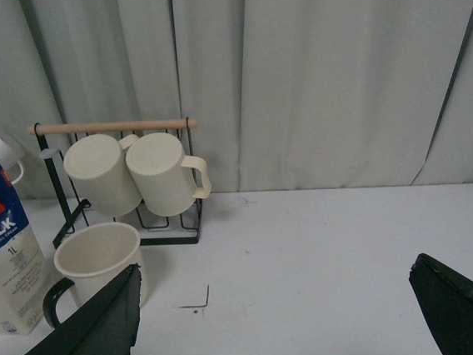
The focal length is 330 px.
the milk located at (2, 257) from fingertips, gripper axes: left 254 millimetres, then down 163 millimetres, then forward 187 millimetres
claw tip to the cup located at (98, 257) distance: 385 millimetres
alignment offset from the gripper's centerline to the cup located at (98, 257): left 188 millimetres, then down 221 millimetres
